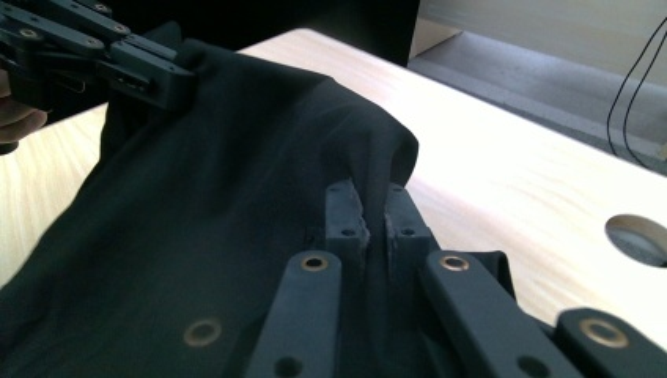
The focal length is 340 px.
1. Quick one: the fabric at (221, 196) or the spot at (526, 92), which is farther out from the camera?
The spot at (526, 92)
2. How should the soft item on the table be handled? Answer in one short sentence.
Grip it firmly but gently, and move it slowly so it doesn't slip or bunch up.
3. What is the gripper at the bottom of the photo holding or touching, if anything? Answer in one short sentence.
It is pinching a fold of dark cloth between its two fingers.
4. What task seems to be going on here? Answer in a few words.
Handling or folding dark fabric.
